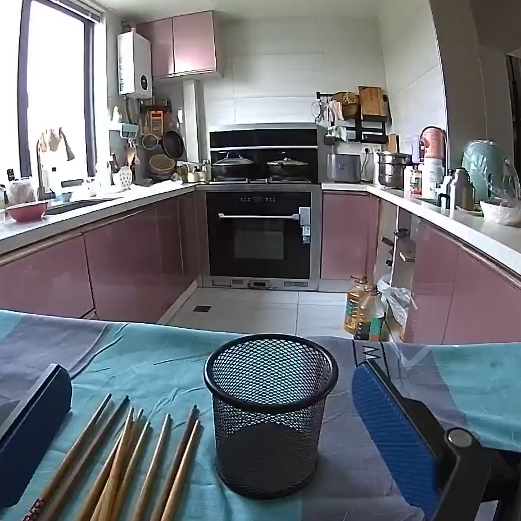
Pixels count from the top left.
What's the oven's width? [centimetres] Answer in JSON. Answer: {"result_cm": 79}
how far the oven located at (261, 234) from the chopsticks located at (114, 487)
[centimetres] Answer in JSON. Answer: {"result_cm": 230}
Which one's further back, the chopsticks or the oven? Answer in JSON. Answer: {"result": "oven"}
